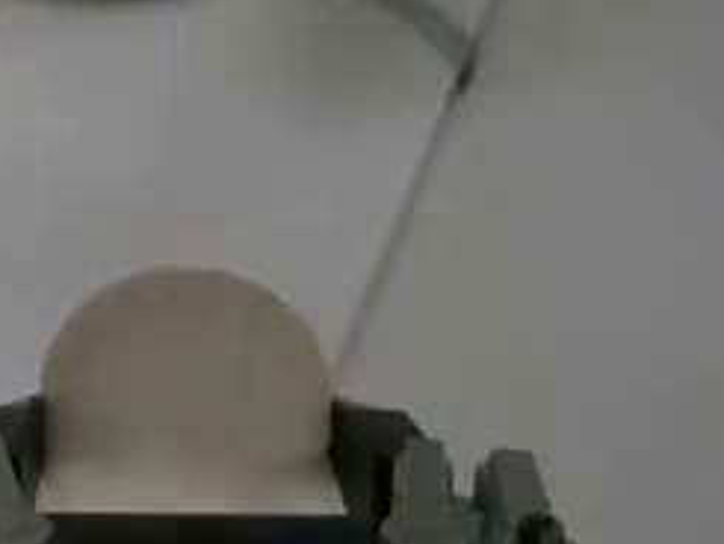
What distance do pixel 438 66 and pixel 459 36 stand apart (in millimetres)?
25

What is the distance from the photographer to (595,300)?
54.1cm

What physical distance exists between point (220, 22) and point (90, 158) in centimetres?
10.9

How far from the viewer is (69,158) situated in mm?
494

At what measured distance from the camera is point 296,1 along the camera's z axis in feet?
1.84

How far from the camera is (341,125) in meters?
0.59

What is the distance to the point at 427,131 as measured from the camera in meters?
0.63

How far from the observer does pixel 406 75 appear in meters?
0.61

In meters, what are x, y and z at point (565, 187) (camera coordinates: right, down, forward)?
(0.105, -0.047, 0.555)

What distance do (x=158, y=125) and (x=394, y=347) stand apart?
178mm

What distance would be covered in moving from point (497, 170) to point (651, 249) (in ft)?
0.30

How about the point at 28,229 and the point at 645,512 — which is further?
the point at 645,512

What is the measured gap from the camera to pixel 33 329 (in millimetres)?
495

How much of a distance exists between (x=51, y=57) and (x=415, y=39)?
0.769ft

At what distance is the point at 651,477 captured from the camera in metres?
0.56

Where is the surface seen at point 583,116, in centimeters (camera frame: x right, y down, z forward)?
(11.9, -8.7, 57.2)

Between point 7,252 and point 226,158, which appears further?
point 226,158

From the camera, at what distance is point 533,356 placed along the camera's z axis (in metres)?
0.54

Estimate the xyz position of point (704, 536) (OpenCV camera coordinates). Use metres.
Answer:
(0.176, 0.139, 0.581)

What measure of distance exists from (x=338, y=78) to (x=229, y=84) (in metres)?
0.07
